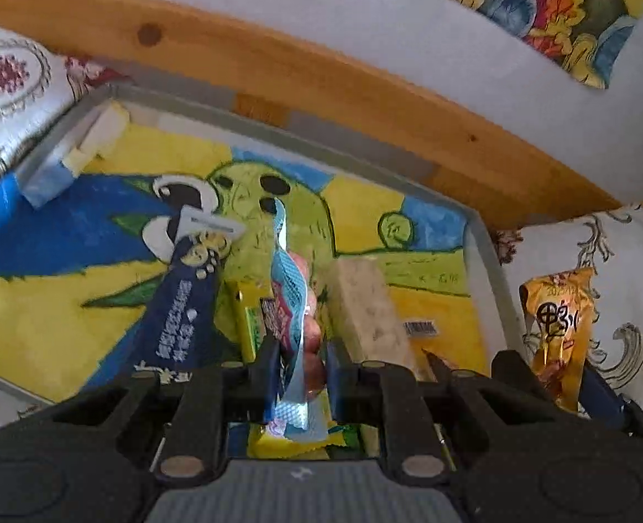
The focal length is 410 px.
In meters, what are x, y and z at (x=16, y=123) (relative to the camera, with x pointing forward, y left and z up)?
(0.199, 0.196, 0.087)

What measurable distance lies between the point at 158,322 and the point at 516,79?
1.308 ft

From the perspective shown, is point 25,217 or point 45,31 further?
point 45,31

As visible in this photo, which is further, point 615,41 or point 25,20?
point 615,41

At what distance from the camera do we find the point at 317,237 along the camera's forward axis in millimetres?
310

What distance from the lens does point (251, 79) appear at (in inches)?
11.82

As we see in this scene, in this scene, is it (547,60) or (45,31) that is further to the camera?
(547,60)

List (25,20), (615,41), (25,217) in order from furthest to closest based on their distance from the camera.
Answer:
(615,41)
(25,20)
(25,217)

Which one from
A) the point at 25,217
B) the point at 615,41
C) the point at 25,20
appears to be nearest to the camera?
the point at 25,217

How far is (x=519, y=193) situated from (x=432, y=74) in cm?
14.5

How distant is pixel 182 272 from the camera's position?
218mm

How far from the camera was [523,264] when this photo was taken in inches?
12.61

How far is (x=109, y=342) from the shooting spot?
0.644 ft

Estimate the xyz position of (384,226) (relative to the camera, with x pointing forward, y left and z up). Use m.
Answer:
(0.344, -0.053, 0.029)

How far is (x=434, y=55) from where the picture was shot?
13.78 inches

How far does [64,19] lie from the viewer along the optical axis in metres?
0.244

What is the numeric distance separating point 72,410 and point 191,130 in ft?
0.939

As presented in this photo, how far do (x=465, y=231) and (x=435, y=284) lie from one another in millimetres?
76

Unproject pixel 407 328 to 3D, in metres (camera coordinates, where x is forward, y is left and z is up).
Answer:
(0.284, -0.061, -0.048)

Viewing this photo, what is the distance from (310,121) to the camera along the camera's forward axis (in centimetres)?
32.6

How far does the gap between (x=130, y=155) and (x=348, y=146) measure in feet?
0.593

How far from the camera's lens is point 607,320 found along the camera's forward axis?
0.269 meters
